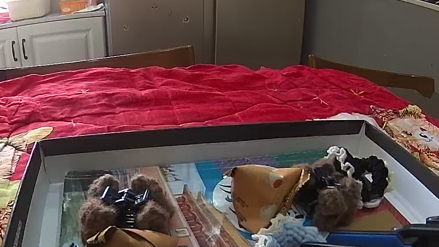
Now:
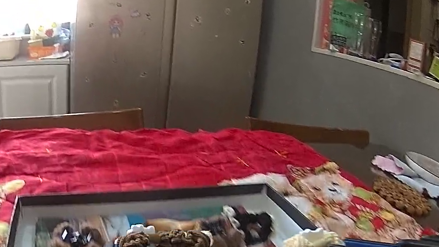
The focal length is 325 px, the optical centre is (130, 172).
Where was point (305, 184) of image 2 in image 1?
[395, 127]
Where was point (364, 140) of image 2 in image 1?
[430, 87]
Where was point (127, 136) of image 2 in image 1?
[179, 73]
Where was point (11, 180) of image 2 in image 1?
[35, 128]
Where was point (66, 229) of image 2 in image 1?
[108, 185]
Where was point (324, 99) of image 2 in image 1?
[381, 44]
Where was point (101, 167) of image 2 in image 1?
[151, 106]
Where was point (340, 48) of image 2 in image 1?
out of view
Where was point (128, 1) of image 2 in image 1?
out of view
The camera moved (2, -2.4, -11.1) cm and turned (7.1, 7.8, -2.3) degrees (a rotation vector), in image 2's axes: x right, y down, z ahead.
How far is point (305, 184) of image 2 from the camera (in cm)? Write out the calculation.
In image 1: (395, 127)
Lens distortion: too large to triangulate
Depth by eye ≈ 49.7 cm
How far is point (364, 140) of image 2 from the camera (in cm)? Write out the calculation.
In image 1: (430, 87)
Lens distortion: too large to triangulate
Depth by eye ≈ 84.9 cm
